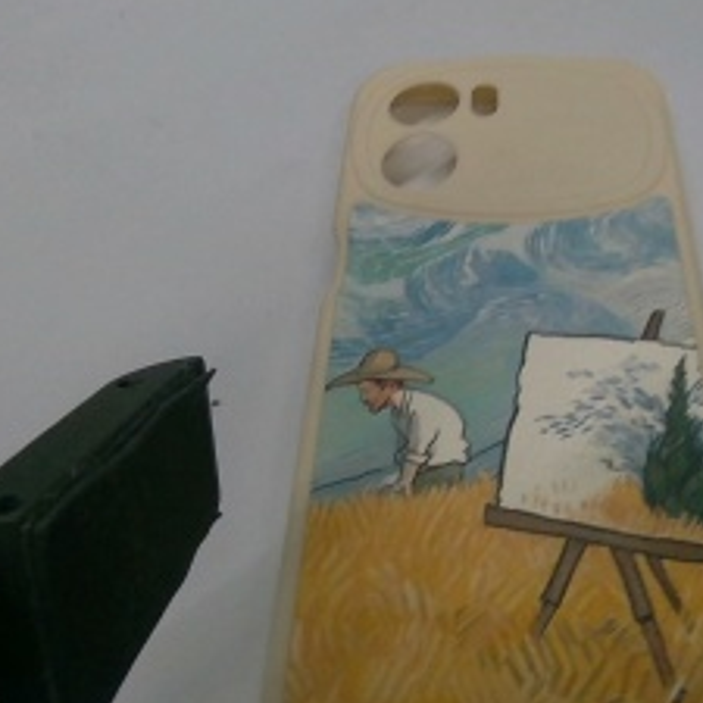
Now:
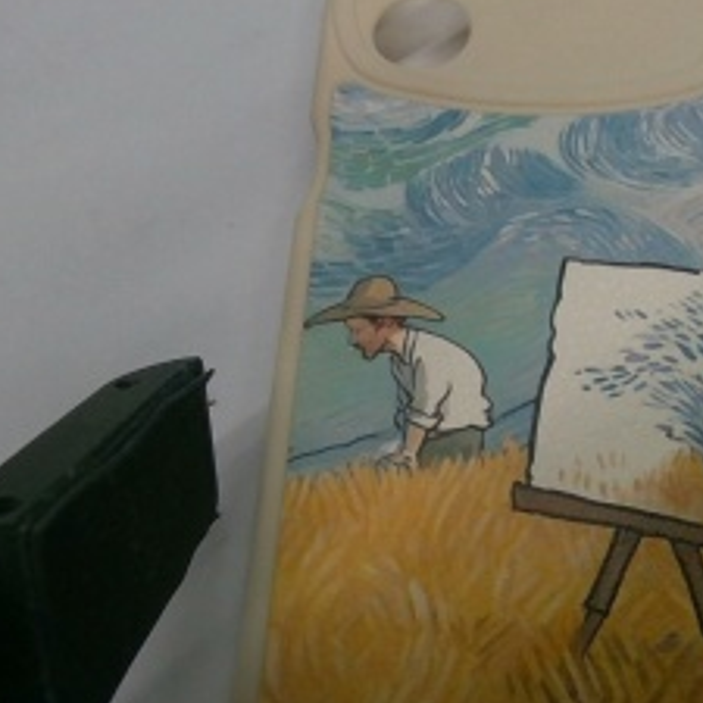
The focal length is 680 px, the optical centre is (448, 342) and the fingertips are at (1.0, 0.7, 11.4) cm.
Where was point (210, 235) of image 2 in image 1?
[253, 322]
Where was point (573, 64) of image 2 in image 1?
[537, 183]
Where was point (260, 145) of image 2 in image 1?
[293, 252]
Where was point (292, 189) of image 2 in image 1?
[317, 285]
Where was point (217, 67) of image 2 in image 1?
[259, 193]
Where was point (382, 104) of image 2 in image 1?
[388, 218]
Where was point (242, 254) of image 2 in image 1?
[277, 336]
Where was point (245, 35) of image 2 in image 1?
[282, 168]
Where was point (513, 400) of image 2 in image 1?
[487, 441]
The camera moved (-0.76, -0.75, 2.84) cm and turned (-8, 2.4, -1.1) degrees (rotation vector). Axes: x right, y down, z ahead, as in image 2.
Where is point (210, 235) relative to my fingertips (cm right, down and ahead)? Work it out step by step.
Same point in image 1: (253, 322)
Lens distortion: small
Corrected for the turn = (253, 322) rotated by (8, -2.4, 1.1) degrees = (220, 221)
Shift in y = 221 - 235 = -14 px
Pixels from centre = 221 - 342 = -121 px
Depth = (focal length * move down - pixels from centre * move ahead) / shift = (680 * (-0.75) - (-121) * 2.84) / (-14) = (-510 - (-343.64)) / (-14) = -166.36 / (-14) = 11.9 cm
Right of the camera = (x - centre x) * depth / focal length = (210 - 448) * 11.9 / 680 = -4.2 cm
Down from the camera = (y - centre y) * depth / focal length = (235 - 342) * 11.9 / 680 = -1.9 cm
From the fingertips = (right, down, depth) - fingertips = (-4.2, -1.9, 11.9) - (1.0, 0.7, 11.4) = (-5.2, -2.6, 0.5) cm
Between the fingers? no
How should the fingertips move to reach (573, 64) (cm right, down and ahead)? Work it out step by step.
Same point in image 1: (537, 183)
Lens distortion: small
Corrected for the turn = (537, 183) rotated by (8, -2.4, 1.1) degrees = (515, 81)
Shift in x = 515 - 573 = -58 px
Pixels from centre = 515 - 448 = 67 px
Depth = (focal length * move right - pixels from centre * move ahead) / shift = (680 * (-0.76) - 67 * 2.84) / (-58) = (-516.8 - 190.28) / (-58) = -707.08 / (-58) = 12.2 cm
Right of the camera = (x - centre x) * depth / focal length = (573 - 448) * 12.2 / 680 = 2.2 cm
Down from the camera = (y - centre y) * depth / focal length = (64 - 342) * 12.2 / 680 = -5.0 cm
From the fingertips = (right, down, depth) - fingertips = (2.2, -5.0, 12.2) - (1.0, 0.7, 11.4) = (1.2, -5.7, 0.8) cm
Between the fingers? no
